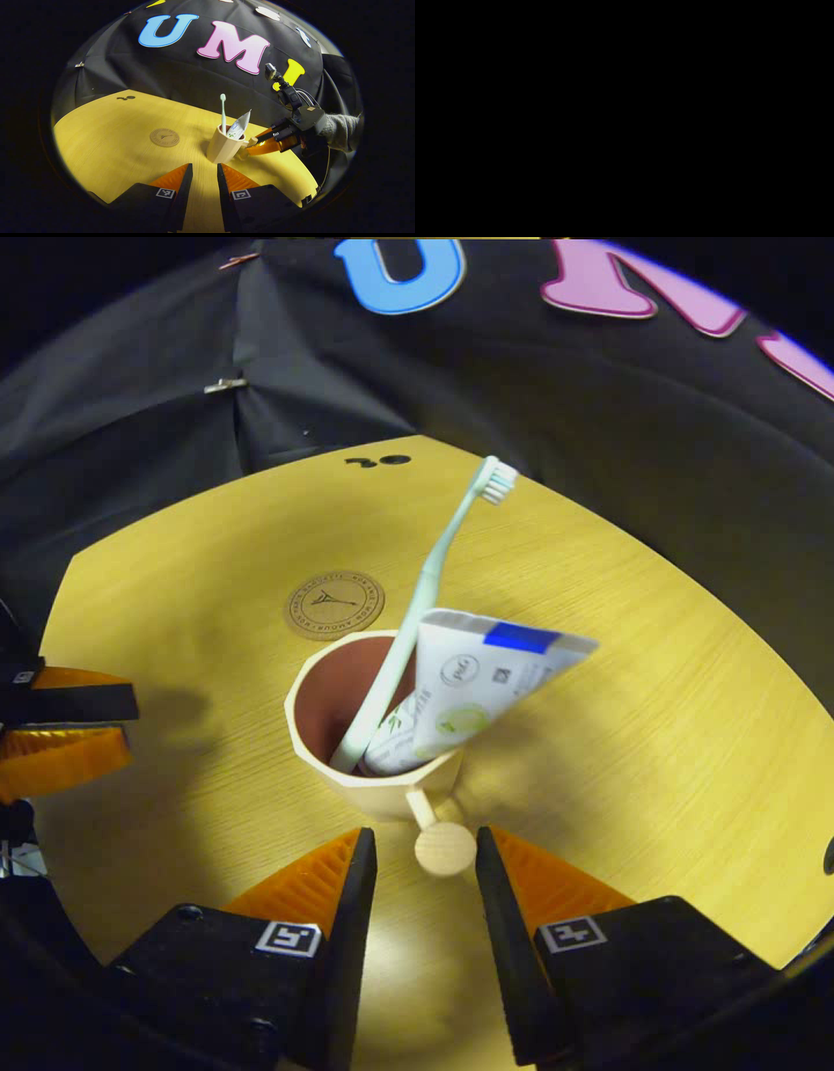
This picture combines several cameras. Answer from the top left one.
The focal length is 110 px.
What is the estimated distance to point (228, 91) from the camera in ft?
1.806

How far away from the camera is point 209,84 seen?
0.529 m

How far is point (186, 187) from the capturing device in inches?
3.32

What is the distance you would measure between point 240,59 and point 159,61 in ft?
1.437

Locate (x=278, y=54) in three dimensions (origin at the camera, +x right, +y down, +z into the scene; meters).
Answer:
(0.433, -0.445, 0.398)

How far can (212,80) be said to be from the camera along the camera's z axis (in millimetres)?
515

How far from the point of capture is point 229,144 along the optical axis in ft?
0.740

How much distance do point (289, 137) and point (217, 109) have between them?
0.483 metres

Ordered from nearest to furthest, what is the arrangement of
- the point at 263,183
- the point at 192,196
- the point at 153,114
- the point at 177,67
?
the point at 192,196 < the point at 263,183 < the point at 153,114 < the point at 177,67

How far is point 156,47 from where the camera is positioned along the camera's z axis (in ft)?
1.238

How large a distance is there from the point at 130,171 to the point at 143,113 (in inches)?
11.42

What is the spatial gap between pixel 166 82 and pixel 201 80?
0.207m

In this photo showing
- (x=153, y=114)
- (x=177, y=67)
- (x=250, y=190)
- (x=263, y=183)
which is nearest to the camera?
(x=250, y=190)

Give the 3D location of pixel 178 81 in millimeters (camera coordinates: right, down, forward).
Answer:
(-159, -236, 522)

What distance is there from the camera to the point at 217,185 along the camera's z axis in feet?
0.617

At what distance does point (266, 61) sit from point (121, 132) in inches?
29.61

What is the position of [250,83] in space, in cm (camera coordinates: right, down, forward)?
(24.3, -22.9, 51.8)

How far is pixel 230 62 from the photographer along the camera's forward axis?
45.4 centimetres

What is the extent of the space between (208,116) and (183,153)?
1.074ft

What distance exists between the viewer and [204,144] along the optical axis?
0.325 m

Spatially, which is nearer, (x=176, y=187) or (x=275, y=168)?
(x=176, y=187)

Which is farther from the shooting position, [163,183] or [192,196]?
[192,196]

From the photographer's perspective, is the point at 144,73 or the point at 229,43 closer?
the point at 229,43
